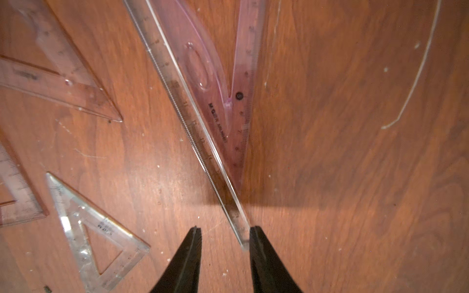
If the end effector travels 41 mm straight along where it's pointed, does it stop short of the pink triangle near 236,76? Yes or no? no
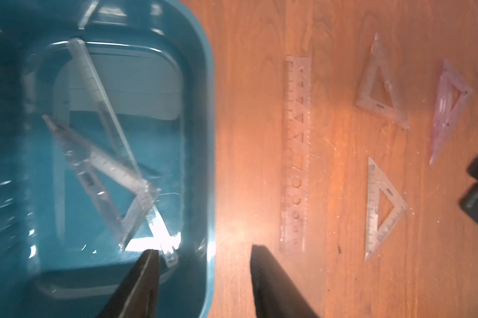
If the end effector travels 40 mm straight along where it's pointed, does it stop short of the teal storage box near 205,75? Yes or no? yes
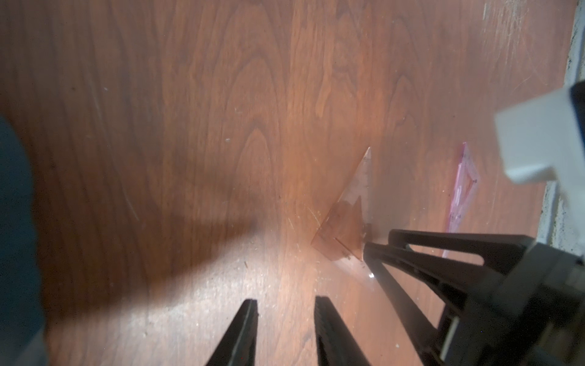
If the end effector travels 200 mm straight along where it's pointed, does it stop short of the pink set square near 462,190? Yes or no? no
